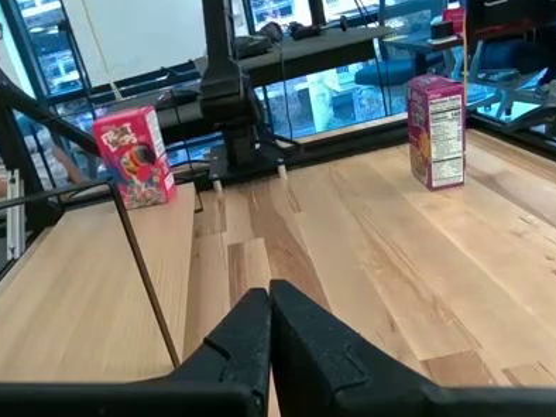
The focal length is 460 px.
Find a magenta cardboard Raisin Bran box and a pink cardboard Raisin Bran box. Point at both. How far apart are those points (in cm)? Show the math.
Magenta cardboard Raisin Bran box: at (433, 92), depth ≈ 51.2 cm
Pink cardboard Raisin Bran box: at (126, 132), depth ≈ 57.2 cm
Offset across the image ≈ 36.0 cm
Depth offset = 57.2 − 51.2 = 6.0 cm
Straight-line distance = √(offset across the image² + depth offset²) = √(36.0² + 6.0²) = 36.5 cm
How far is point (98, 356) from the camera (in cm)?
34.3
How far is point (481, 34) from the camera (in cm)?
218.0
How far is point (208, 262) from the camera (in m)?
0.531
